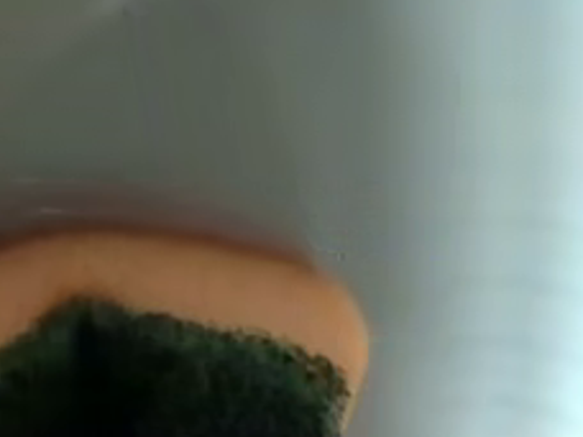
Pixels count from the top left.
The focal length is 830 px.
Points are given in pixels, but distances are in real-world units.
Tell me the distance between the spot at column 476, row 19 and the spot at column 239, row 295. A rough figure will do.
40 millimeters

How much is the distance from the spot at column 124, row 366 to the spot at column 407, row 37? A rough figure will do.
47 millimeters

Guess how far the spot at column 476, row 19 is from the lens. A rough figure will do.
98 millimeters

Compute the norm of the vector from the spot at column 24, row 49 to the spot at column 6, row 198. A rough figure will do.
15 millimeters

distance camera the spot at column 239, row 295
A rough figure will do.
90 millimeters

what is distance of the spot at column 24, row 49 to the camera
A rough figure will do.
84 millimeters

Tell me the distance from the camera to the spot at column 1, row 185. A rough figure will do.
85 millimeters

